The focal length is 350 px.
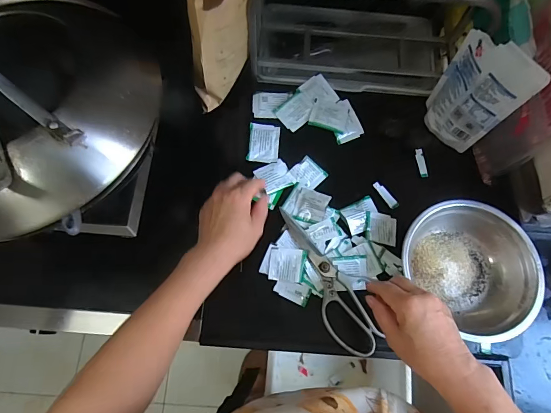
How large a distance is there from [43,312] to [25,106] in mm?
339

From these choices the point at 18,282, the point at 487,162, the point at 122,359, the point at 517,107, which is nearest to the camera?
the point at 122,359

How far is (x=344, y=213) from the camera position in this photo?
528 mm

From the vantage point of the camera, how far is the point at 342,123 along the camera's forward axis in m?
0.578

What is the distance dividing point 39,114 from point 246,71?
337 millimetres

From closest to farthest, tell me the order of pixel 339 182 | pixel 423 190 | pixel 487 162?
pixel 487 162
pixel 423 190
pixel 339 182

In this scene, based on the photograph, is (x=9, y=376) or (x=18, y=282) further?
(x=9, y=376)

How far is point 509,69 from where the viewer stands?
1.395 ft

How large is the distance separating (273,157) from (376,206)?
176mm

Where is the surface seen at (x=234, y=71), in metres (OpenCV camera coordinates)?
(-0.062, -0.203, 0.534)

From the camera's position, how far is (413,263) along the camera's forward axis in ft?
1.683

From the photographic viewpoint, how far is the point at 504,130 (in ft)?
1.676

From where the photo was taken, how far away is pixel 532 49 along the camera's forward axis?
0.456 meters

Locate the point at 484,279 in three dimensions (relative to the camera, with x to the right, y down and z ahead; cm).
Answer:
(30.3, 10.7, 51.6)

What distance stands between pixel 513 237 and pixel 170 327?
46.1cm

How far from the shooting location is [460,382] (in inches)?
13.47

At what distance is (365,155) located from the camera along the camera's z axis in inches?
31.84

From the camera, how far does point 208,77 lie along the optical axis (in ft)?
1.647

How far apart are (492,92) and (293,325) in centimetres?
42.6

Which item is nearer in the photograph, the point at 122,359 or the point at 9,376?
the point at 122,359

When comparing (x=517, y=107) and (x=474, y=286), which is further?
(x=474, y=286)

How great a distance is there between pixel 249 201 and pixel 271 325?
21.6 centimetres

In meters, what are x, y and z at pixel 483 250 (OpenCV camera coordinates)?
(0.306, 0.065, 0.521)
